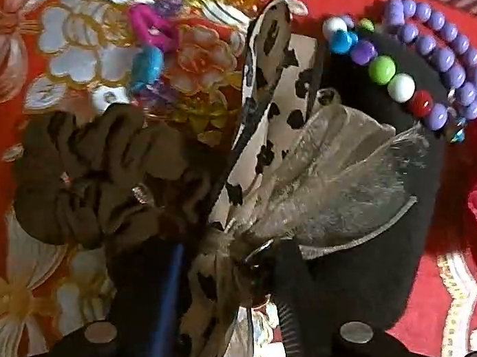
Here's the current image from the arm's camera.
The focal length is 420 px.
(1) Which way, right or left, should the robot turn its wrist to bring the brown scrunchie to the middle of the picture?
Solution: left
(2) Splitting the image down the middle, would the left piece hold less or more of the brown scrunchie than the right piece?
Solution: more
